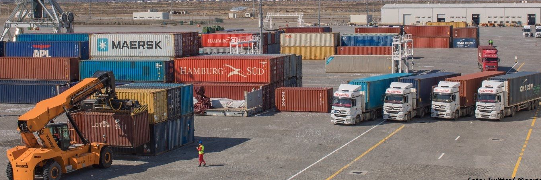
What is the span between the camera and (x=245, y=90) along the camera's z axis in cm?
5179

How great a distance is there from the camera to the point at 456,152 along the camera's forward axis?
36159 mm

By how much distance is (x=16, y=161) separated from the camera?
96.2 ft

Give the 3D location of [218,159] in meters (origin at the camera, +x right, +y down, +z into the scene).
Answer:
(-2.97, 3.95, 35.16)

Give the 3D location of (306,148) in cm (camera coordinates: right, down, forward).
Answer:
(220, 357, 3762)

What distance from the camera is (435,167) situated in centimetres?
3251

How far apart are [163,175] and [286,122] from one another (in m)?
16.3

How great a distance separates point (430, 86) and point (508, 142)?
10.9m

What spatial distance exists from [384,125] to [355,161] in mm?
11526

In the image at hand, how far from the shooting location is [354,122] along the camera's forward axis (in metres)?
44.5

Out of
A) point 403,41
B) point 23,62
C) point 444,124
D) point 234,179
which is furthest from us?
point 403,41

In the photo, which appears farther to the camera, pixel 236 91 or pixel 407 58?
pixel 407 58

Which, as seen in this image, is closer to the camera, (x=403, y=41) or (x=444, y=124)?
(x=444, y=124)

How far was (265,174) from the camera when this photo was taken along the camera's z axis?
3156cm

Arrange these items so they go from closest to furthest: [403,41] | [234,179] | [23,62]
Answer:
[234,179] → [23,62] → [403,41]

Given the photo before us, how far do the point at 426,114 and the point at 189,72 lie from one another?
67.0 feet

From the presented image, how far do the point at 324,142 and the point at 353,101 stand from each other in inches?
233

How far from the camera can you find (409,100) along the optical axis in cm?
4584

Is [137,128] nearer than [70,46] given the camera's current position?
Yes

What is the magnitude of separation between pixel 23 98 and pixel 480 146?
132 feet

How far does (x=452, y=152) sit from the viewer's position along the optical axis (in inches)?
1419

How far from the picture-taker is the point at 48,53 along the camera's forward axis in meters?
58.6

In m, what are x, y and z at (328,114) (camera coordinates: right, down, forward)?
(4.64, 1.95, 49.84)
